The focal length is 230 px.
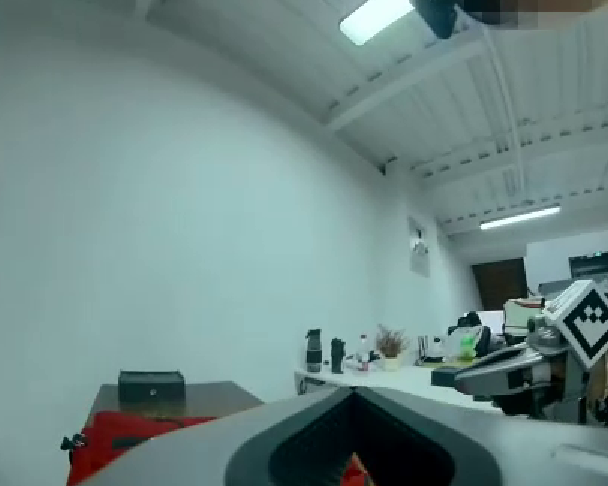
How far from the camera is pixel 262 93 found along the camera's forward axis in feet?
5.023

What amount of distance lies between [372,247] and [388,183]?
0.828 metres

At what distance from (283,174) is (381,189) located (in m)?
1.245

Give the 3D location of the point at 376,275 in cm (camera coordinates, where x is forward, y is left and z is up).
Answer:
(189.3, -63.4, -28.1)

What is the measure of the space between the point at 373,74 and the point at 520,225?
362.2 cm

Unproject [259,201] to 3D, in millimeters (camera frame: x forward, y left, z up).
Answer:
(1332, 256, 244)

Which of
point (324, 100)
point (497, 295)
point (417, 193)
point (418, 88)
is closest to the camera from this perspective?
point (418, 88)

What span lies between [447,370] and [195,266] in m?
1.215

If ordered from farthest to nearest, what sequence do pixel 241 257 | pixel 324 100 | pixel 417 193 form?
pixel 417 193 → pixel 324 100 → pixel 241 257

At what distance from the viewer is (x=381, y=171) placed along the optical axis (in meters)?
2.445

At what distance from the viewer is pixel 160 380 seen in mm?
658

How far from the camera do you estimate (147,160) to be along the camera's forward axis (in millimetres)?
978

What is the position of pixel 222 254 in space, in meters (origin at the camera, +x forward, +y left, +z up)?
(1.122, 0.406, -0.053)

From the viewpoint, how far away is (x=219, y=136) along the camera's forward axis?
4.107ft

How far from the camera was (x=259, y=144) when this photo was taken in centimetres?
142.1

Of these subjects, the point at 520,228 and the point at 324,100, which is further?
the point at 520,228

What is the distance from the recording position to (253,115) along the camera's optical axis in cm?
143.8

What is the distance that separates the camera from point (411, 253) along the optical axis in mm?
1973

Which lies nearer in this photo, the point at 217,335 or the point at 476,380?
the point at 476,380

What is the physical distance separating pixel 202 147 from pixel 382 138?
5.653 feet

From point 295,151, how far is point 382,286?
4.326 ft

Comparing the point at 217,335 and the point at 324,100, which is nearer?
the point at 217,335

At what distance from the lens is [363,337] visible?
106.9 cm
